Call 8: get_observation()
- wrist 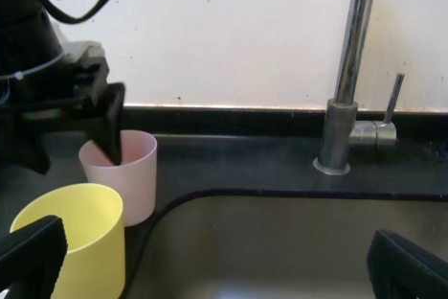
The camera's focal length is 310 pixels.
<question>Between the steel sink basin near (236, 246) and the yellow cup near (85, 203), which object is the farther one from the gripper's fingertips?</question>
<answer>steel sink basin</answer>
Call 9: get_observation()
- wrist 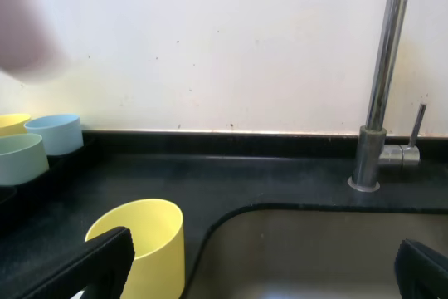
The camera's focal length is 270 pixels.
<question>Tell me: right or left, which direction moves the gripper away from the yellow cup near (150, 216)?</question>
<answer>right</answer>
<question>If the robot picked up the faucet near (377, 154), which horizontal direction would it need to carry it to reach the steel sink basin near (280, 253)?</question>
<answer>left</answer>
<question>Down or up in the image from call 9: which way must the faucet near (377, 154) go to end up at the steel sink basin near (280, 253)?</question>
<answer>down</answer>
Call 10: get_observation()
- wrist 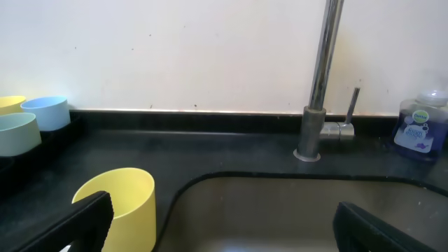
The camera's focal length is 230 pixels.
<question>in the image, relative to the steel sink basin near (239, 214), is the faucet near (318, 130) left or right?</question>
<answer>right</answer>
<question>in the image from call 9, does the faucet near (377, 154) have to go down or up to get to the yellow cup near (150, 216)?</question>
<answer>down</answer>
